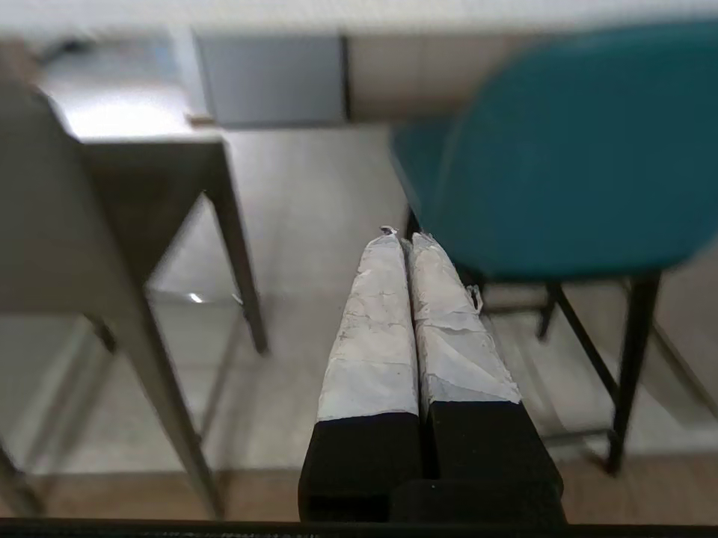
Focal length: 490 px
From where the camera sits, does the teal stool at (613, 149) lie nearer than point (492, 239)?
yes
camera to point (698, 320) distance pls
40.4 in
Tell me the distance from the camera to point (402, 65).
90.1 in
How far is point (657, 450) to the teal stool at (613, 149)?
32.8 in
Checking: how far is point (219, 433) from my camera right now?
42.0 in
